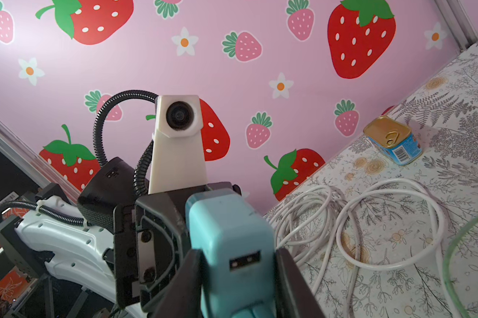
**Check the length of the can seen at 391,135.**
Approximately 102 millimeters.

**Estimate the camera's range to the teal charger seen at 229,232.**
Approximately 87 millimeters.

